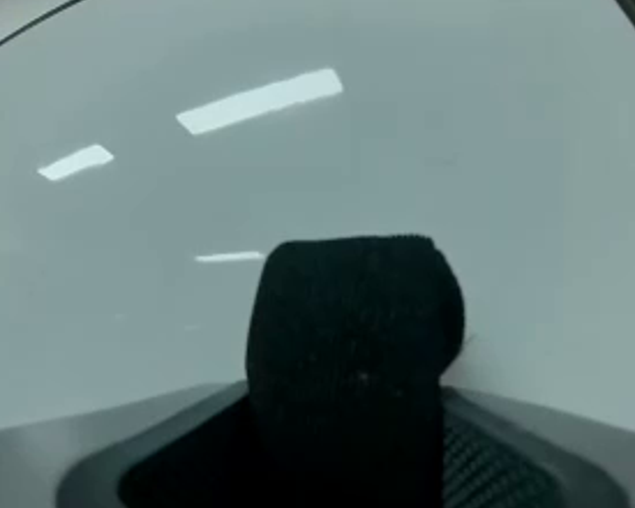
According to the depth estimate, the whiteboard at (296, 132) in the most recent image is 6.6 inches from the camera.
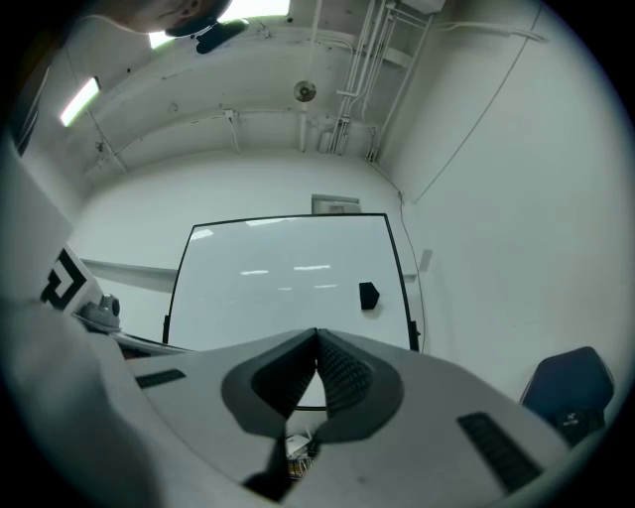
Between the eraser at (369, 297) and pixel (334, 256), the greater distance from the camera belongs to pixel (334, 256).
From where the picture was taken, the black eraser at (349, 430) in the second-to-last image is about 3.9 inches away.
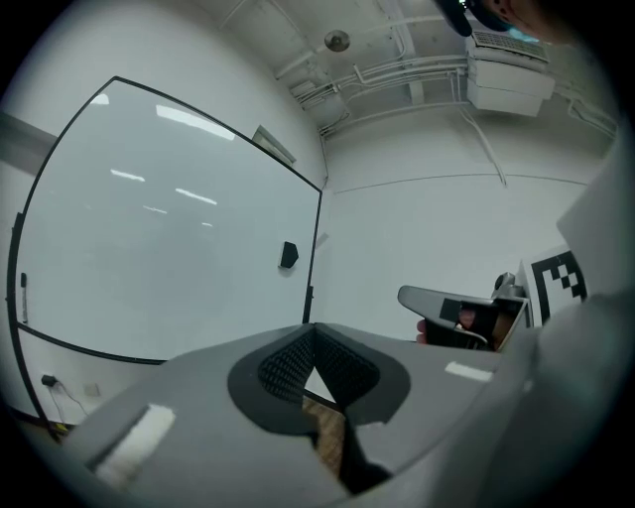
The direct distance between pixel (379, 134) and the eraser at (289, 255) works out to 72.3 inches.
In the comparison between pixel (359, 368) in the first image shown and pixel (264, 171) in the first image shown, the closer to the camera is pixel (359, 368) in the first image shown.
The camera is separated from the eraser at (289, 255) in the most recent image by 25.5 inches.
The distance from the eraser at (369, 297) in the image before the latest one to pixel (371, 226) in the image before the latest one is 14.9 inches.
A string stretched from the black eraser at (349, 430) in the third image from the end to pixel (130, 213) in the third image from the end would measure 5.9 inches.
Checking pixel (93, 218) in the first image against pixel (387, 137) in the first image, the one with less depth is pixel (387, 137) in the first image.
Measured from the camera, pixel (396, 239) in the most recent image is 44.9 inches away.
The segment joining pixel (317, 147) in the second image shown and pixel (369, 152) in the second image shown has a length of 26.6 inches.
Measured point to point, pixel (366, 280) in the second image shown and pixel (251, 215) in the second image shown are 40.6 inches apart.
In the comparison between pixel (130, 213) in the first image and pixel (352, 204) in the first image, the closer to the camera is pixel (352, 204) in the first image.
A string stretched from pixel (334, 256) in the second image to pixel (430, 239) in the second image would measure 37.1 inches.
